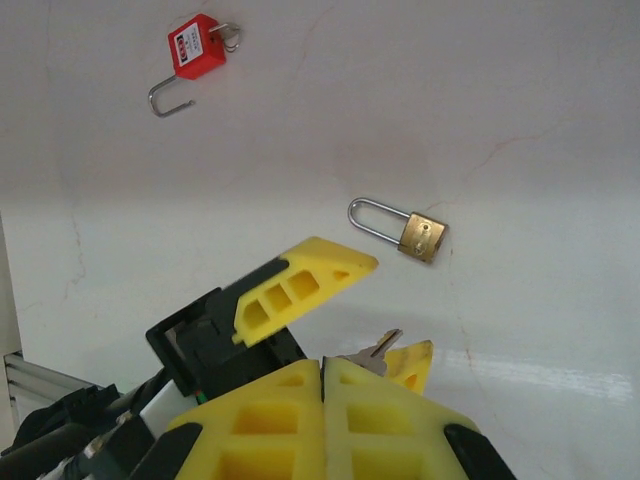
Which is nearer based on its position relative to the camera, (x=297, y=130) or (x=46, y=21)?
(x=297, y=130)

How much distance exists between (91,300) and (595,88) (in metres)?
0.556

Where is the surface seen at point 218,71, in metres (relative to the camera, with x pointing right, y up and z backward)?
(-0.090, 0.152, -0.353)

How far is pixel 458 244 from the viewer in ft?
0.890

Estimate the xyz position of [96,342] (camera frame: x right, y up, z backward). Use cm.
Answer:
(-29.0, -13.4, -51.1)

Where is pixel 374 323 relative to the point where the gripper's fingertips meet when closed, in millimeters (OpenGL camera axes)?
(43, -32, -217)

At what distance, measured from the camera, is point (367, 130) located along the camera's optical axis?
0.960ft

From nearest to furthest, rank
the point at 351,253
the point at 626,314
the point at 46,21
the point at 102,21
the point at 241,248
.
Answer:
the point at 351,253 < the point at 626,314 < the point at 241,248 < the point at 102,21 < the point at 46,21

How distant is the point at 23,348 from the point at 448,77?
0.714m

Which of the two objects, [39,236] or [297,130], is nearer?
[297,130]

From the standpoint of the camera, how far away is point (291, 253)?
15.9 cm

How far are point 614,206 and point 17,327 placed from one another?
82.0 cm

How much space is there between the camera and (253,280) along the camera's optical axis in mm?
159

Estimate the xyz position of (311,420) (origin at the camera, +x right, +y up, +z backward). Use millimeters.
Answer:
(-1, -30, -65)

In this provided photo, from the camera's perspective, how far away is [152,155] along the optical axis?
1.346ft

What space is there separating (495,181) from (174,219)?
30.5cm

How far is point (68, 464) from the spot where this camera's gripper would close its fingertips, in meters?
0.148

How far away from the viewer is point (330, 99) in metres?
0.304

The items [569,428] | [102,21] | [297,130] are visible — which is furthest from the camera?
[102,21]

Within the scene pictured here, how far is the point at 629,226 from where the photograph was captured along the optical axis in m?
0.224

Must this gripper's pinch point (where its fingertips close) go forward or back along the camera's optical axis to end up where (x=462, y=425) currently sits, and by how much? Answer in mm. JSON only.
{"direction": "back", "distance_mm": 31}

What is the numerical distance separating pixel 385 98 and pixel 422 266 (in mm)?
124

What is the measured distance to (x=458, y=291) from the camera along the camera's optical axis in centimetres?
27.6

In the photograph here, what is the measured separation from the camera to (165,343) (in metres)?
0.172

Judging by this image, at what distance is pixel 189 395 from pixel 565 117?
0.256 m

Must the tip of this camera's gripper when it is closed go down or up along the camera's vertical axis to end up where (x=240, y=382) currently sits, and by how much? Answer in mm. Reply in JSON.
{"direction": "down", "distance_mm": 29}

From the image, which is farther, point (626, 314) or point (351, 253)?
point (626, 314)
